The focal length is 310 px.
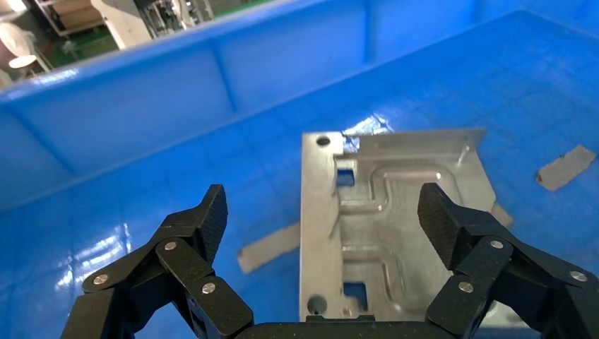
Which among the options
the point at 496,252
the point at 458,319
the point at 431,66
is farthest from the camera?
the point at 431,66

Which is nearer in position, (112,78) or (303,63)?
(112,78)

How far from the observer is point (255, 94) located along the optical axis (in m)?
0.335

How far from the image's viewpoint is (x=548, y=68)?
34.4 centimetres

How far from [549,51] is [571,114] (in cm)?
12.3

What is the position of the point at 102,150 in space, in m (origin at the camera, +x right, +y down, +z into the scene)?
(-0.194, -0.023, 0.299)

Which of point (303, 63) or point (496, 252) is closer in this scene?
point (496, 252)

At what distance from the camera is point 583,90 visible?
12.37 inches

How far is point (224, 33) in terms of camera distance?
0.905 feet

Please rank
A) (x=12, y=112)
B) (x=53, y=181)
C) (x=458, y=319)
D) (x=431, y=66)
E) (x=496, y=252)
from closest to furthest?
(x=458, y=319) < (x=496, y=252) < (x=12, y=112) < (x=53, y=181) < (x=431, y=66)

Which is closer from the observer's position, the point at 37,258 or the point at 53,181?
the point at 37,258

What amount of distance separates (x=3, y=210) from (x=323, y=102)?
0.340 m

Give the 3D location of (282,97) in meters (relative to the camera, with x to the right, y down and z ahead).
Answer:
(-0.020, -0.087, 0.355)

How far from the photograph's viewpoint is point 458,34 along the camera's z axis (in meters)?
0.415

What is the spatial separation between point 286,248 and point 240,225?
0.045 m

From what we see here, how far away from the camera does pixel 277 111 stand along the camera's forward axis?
350mm

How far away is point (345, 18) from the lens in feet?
1.055

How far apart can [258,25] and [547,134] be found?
286 mm

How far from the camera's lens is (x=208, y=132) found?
0.339m

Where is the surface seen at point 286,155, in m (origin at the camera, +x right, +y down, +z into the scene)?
(-0.014, -0.017, 0.302)

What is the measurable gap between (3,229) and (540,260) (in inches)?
15.63

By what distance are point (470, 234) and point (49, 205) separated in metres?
0.356

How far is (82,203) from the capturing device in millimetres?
293
